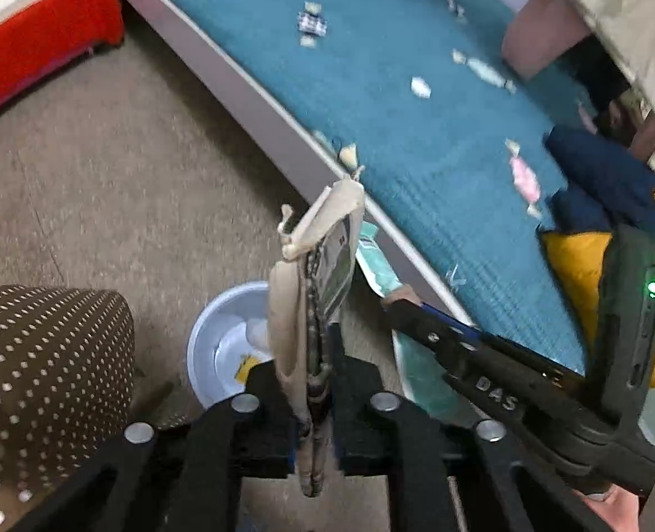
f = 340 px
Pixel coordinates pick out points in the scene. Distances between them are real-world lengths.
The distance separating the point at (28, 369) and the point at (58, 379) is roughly 1.1 inches.
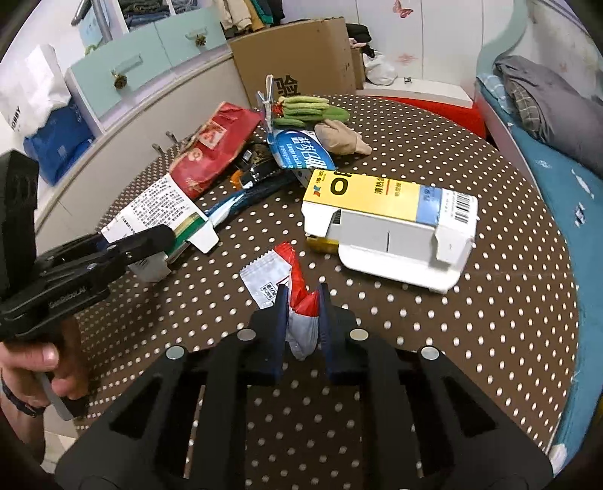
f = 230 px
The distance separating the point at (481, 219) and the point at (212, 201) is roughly 9.2 inches.
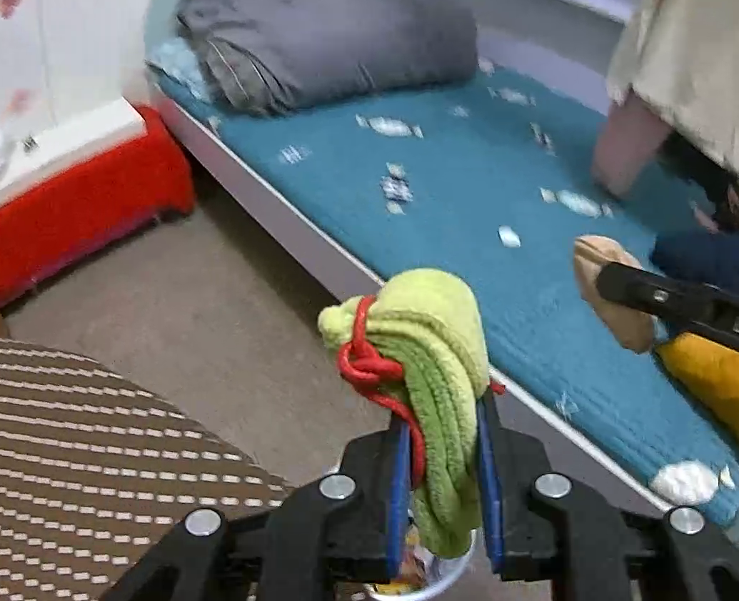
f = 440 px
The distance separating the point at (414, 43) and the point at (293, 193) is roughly 26.2 inches.
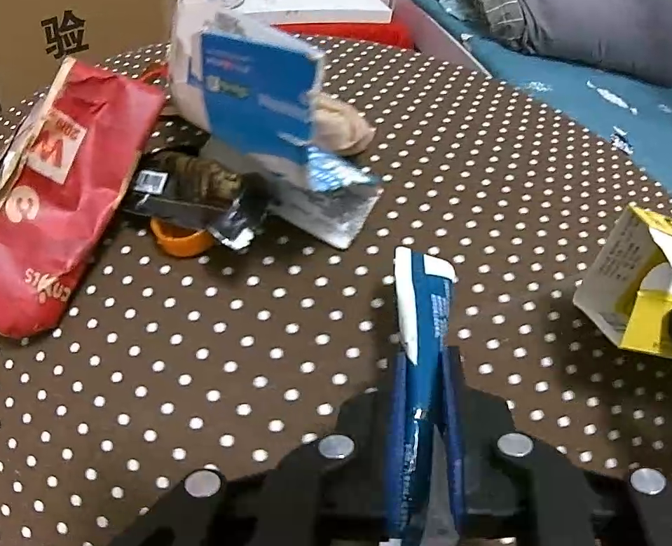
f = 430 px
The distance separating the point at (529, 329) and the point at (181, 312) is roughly 5.5 inches.
